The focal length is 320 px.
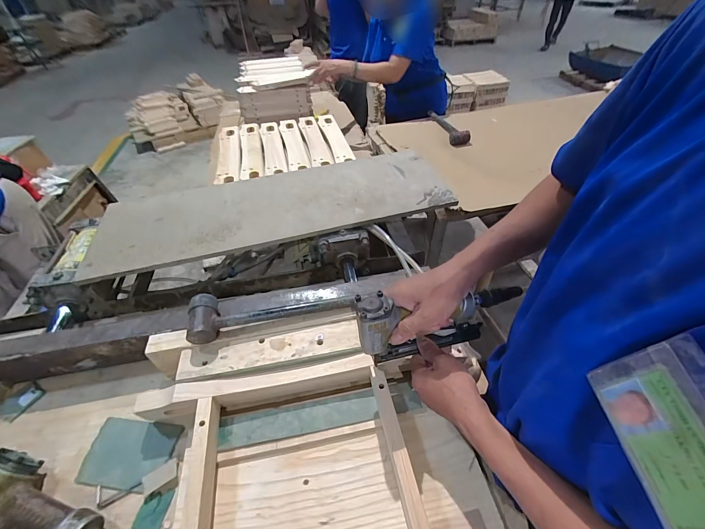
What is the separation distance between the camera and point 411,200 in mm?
747

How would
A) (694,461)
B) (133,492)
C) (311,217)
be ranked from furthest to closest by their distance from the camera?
(311,217), (133,492), (694,461)

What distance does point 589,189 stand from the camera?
264 millimetres

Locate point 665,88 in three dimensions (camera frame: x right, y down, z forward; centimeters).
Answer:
(21.6, -12.1, 21.7)

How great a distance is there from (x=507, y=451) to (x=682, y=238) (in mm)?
269

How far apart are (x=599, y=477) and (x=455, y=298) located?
208 millimetres

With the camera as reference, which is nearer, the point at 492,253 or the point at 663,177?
the point at 663,177

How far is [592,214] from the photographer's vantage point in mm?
257

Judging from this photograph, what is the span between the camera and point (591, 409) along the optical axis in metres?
0.25

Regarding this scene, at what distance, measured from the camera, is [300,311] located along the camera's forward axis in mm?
562

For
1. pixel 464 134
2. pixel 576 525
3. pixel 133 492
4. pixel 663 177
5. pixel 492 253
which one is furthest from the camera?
pixel 464 134

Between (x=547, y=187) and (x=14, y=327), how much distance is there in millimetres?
1037

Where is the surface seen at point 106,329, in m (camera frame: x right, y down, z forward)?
(-0.443, 0.117, 0.567)

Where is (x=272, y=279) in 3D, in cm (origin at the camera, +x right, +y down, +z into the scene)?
(-18.6, 3.4, 73.4)

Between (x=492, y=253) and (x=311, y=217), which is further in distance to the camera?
(x=311, y=217)

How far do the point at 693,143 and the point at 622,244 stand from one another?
2.72 inches

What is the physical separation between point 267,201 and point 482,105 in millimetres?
2266

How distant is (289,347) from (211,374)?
12.8 cm

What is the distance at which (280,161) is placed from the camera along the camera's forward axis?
1.07 metres

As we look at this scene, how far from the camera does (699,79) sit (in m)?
0.20

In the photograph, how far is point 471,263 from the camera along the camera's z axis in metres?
0.40

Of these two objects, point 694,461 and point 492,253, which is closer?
point 694,461

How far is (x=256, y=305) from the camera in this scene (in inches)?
23.25
